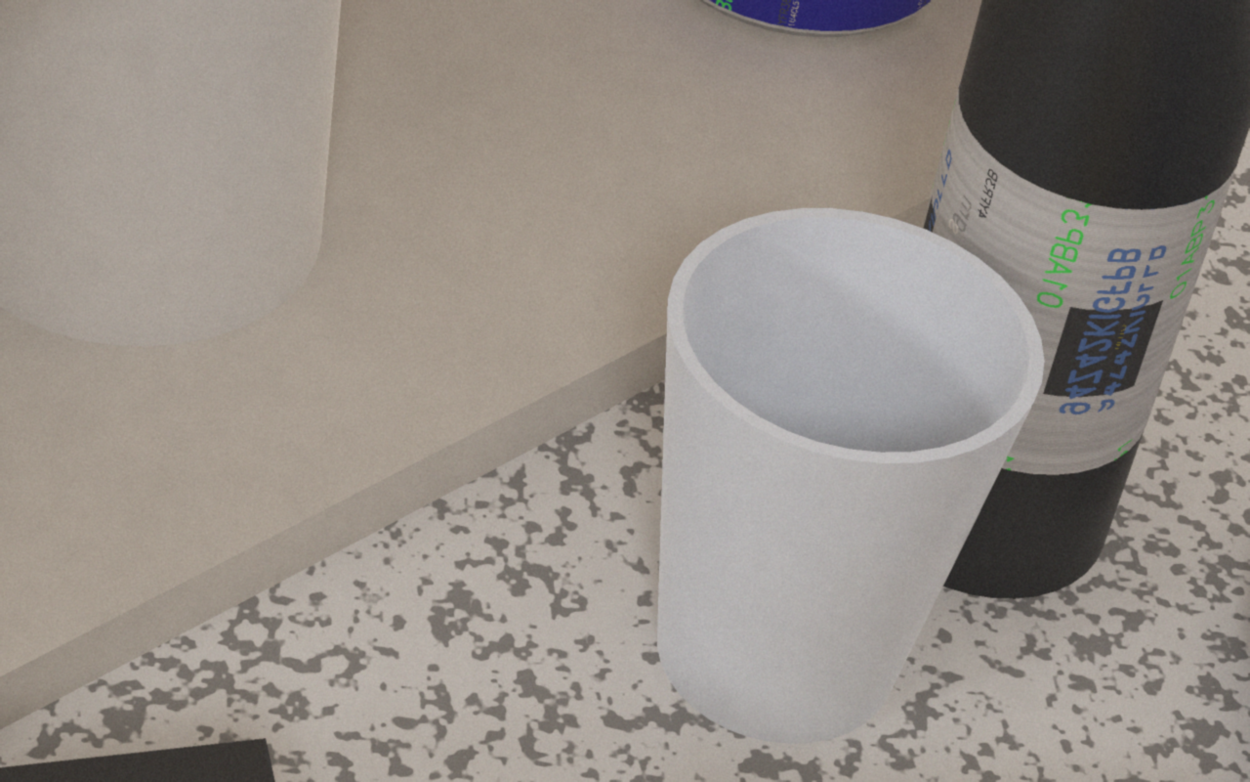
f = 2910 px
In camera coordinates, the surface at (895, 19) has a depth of 79.1 cm.
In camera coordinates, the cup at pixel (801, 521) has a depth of 56.7 cm.
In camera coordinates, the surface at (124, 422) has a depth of 64.5 cm.
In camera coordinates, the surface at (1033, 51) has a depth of 57.6 cm.
